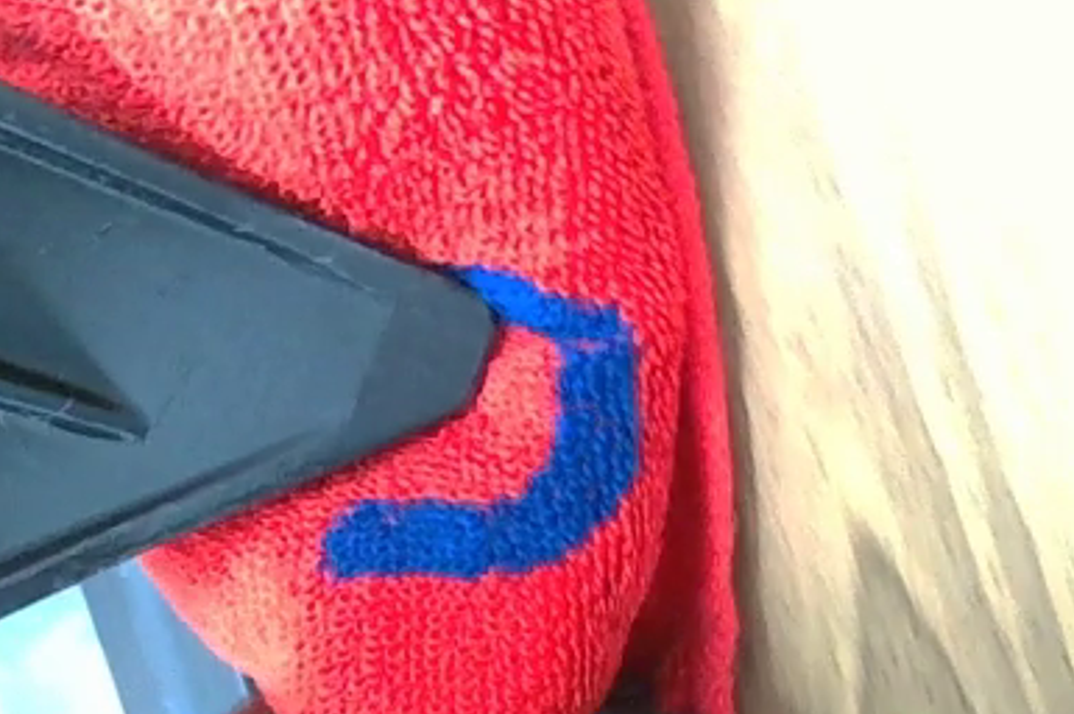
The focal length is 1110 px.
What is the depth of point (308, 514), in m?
0.10
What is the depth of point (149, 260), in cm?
8.6
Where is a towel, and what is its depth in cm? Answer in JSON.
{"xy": [405, 48], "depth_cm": 9.1}
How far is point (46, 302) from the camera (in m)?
0.09
